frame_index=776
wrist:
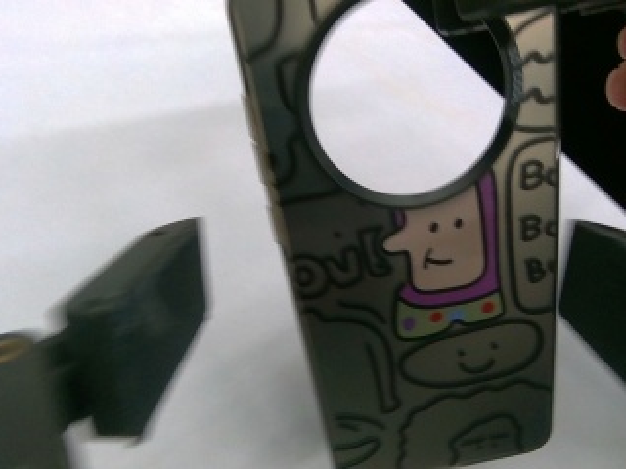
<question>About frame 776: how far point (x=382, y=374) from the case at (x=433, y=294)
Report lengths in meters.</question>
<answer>0.031 metres</answer>
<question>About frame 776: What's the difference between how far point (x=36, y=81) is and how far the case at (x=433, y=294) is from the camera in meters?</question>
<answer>0.118 metres</answer>
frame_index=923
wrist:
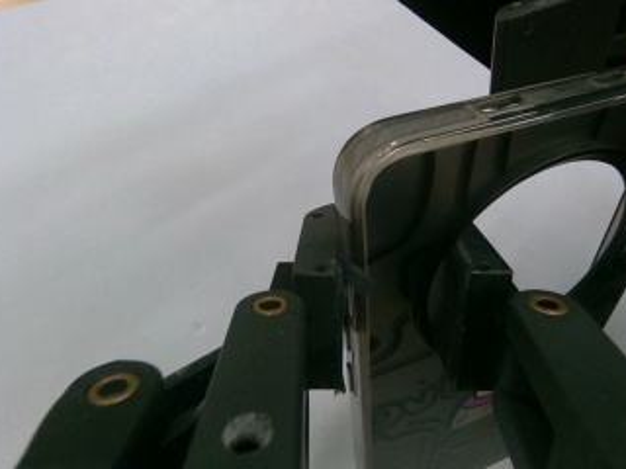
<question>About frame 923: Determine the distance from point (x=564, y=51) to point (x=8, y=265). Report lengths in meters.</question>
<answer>0.243 metres</answer>
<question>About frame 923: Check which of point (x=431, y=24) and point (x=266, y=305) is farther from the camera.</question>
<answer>point (x=431, y=24)</answer>
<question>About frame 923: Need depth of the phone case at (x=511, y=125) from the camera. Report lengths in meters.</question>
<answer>0.071 metres</answer>
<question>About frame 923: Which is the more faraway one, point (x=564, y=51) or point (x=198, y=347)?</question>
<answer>point (x=198, y=347)</answer>
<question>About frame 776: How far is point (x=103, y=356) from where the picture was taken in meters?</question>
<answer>0.066 metres</answer>
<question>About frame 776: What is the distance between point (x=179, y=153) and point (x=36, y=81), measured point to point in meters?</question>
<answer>0.085 metres</answer>
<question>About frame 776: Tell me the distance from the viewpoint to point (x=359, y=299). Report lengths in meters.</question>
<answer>0.122 metres</answer>
